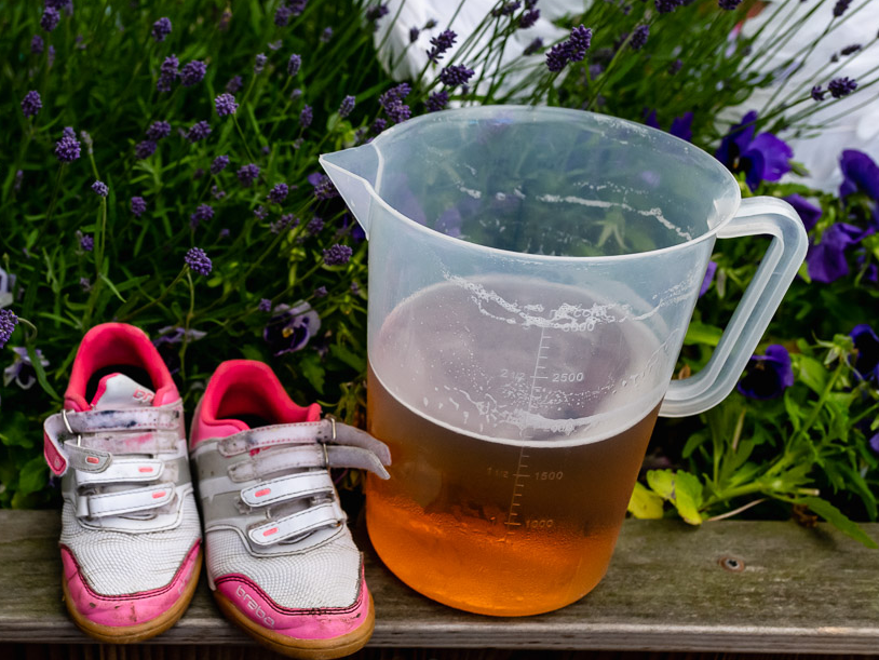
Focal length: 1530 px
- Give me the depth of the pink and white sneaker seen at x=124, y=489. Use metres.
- 0.711 metres.
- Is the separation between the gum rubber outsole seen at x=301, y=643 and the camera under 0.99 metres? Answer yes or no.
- Yes.
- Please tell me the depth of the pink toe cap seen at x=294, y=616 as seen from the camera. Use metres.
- 0.679 metres.
